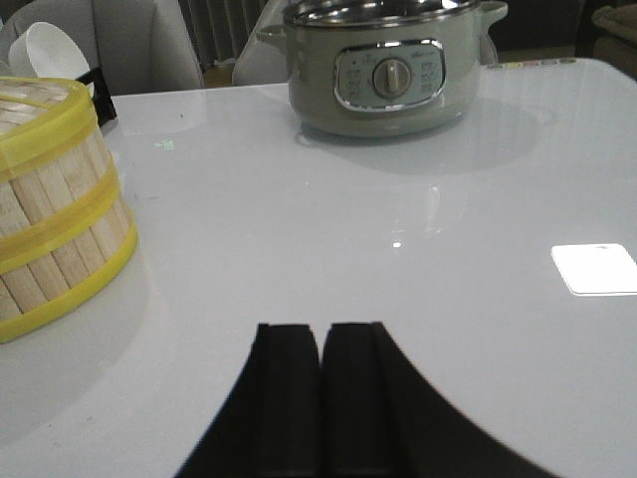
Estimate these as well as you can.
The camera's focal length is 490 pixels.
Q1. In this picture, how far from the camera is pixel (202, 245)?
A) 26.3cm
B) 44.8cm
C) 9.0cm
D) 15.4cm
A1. B) 44.8cm

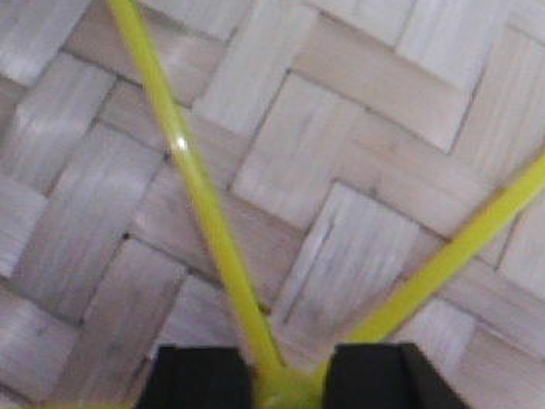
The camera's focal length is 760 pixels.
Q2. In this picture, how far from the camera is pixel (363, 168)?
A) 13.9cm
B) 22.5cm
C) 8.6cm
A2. A) 13.9cm

